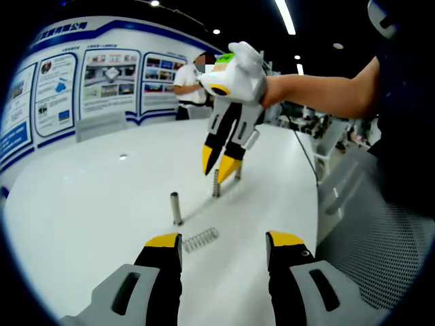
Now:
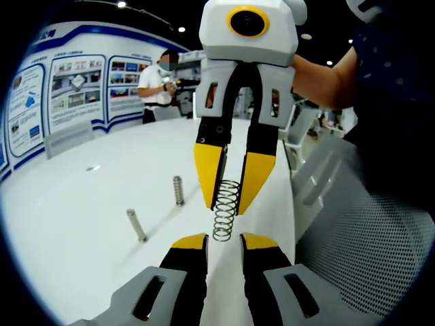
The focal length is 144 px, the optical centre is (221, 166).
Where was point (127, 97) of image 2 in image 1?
[161, 93]
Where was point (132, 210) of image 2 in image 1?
[176, 194]
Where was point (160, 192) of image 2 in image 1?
[196, 184]
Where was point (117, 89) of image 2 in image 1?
[152, 85]
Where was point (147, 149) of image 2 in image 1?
[183, 144]
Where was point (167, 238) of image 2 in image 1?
[201, 225]
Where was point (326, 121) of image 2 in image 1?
[355, 135]
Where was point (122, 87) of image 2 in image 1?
[156, 83]
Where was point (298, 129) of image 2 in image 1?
[327, 141]
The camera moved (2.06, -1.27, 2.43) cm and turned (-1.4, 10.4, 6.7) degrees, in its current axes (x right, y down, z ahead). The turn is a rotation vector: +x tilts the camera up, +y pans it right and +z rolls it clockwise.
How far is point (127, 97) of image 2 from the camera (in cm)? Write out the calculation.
In image 1: (161, 93)
Lens distortion: too large to triangulate
Estimated depth: about 178.5 cm
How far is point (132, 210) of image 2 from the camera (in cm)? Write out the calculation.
In image 1: (176, 194)
Lens distortion: too large to triangulate
Estimated depth: about 15.0 cm
